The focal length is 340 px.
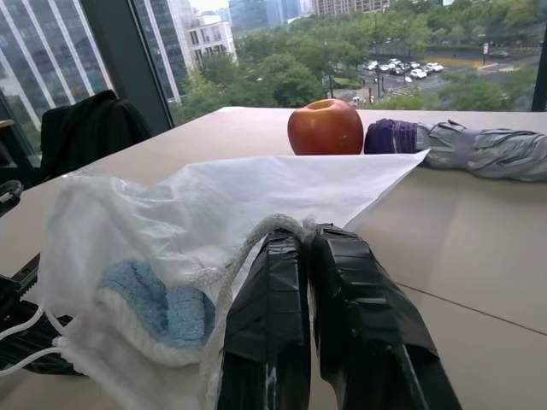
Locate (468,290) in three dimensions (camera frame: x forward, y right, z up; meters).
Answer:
(0.209, 0.124, -0.053)

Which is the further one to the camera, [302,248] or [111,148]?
[111,148]

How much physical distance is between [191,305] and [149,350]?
34 millimetres

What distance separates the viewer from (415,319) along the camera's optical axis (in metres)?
0.06

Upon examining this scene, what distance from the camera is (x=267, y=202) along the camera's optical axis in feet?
0.72

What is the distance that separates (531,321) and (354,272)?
6.97 inches

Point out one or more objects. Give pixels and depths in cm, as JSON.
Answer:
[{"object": "towel", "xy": [162, 312], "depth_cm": 19.4}]

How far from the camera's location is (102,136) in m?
0.92

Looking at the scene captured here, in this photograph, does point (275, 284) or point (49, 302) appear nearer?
point (275, 284)

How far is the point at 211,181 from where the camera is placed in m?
0.23

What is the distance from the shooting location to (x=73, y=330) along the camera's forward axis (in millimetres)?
185

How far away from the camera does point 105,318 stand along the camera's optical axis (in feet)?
0.61

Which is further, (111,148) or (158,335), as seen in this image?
(111,148)

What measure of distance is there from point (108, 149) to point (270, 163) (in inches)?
31.28

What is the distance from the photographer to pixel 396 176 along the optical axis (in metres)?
0.22

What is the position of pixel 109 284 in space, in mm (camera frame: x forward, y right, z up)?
(180, -86, -42)

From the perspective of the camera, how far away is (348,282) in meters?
0.07

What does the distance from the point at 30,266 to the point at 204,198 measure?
0.452ft
